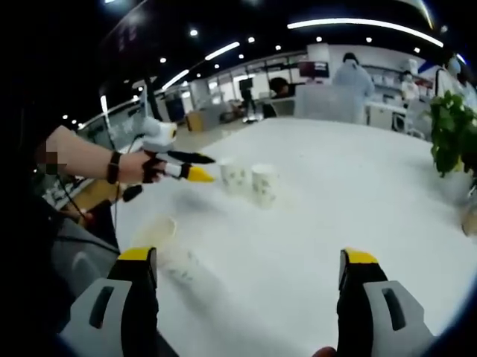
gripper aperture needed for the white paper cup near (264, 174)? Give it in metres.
0.053 metres
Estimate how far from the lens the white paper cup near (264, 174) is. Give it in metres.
0.299 metres
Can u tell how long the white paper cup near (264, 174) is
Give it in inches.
3.6 inches
